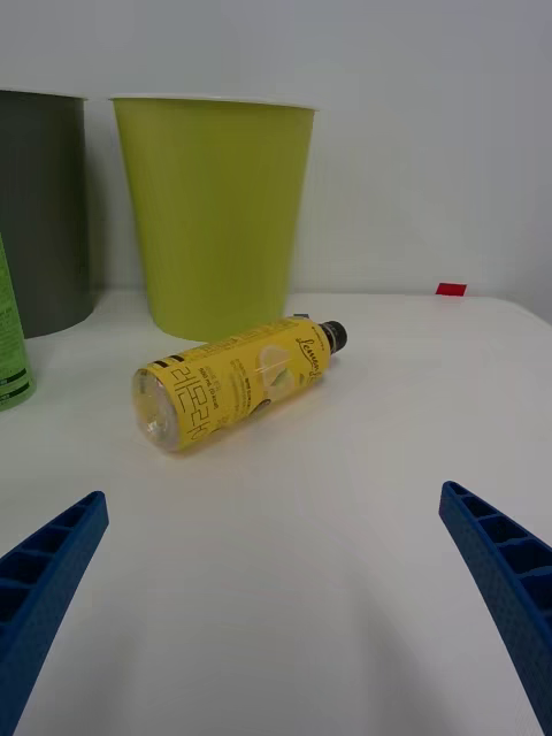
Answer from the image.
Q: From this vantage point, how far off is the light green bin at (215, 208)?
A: Around 0.412 metres.
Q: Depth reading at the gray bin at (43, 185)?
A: Around 0.418 metres.
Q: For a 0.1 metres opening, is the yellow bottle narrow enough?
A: Yep.
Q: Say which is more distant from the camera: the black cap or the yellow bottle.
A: The black cap.
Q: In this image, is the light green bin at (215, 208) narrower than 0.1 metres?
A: Nope.
